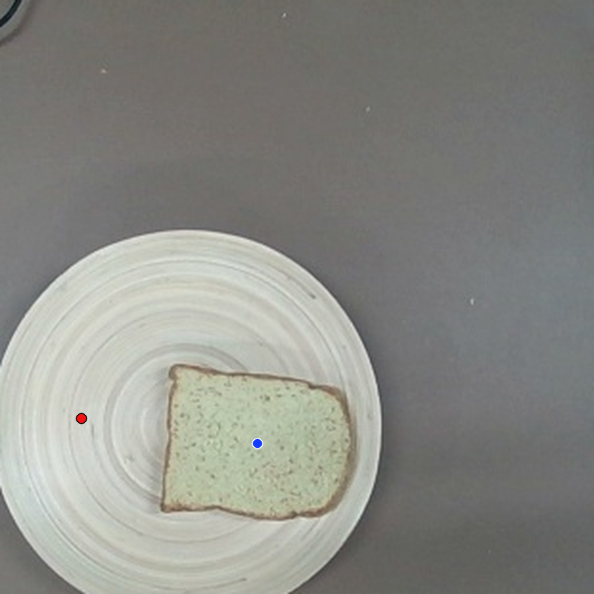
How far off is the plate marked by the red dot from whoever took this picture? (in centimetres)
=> 59.9
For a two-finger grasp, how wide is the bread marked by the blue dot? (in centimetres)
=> 14.4
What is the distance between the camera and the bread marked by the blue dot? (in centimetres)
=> 57.7
